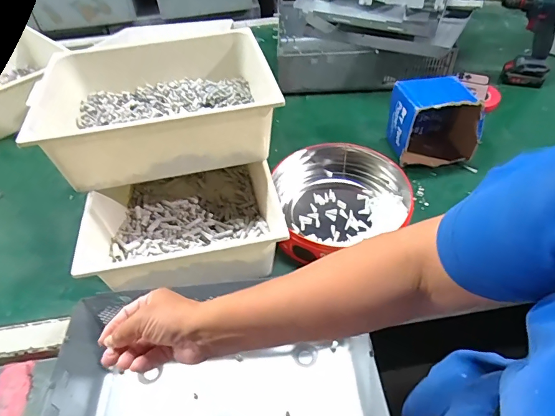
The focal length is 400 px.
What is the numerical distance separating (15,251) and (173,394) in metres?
0.39

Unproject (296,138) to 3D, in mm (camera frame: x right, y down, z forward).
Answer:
(41, -153, 877)

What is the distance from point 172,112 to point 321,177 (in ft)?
0.97

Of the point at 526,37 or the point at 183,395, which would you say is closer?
the point at 183,395

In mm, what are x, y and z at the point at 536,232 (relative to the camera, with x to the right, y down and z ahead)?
(144, 14, 221)

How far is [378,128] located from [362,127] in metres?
0.04

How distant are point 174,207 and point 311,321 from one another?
1.445ft

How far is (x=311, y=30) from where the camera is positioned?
889 mm

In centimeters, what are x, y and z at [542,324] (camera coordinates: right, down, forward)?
(15.0, 6.6, 22.5)

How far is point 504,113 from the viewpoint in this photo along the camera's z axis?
0.92m

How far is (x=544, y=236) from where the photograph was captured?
21.8 cm

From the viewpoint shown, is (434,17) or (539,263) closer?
(539,263)

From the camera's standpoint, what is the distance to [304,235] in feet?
2.23

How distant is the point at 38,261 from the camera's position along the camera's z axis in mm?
655

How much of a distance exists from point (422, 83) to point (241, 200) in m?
0.40

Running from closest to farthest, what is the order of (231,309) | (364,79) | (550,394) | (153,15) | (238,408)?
(550,394), (231,309), (238,408), (364,79), (153,15)

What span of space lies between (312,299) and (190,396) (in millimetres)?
253

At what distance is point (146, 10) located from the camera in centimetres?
119.5

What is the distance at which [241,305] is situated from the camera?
0.34 meters

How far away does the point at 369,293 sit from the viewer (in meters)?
0.33

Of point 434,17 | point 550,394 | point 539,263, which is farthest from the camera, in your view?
point 434,17

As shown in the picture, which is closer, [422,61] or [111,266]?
[111,266]

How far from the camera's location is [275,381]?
0.50 meters
